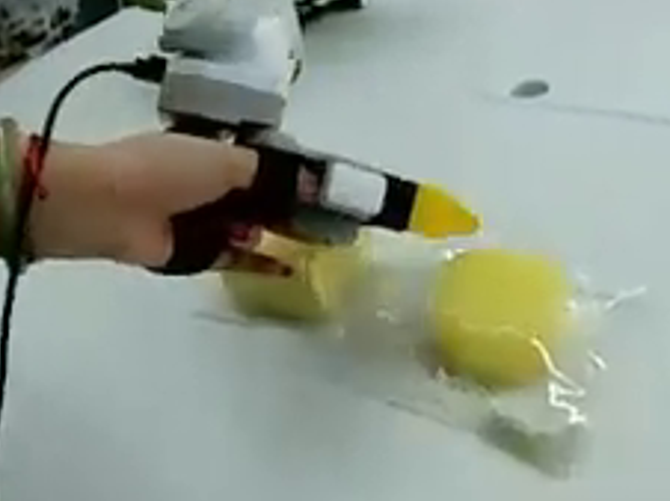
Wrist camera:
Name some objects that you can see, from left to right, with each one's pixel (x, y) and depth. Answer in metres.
yellow round object: [315, 289]; 0.399 m
clear plastic bag: [416, 330]; 0.382 m
yellow round object: [499, 318]; 0.318 m

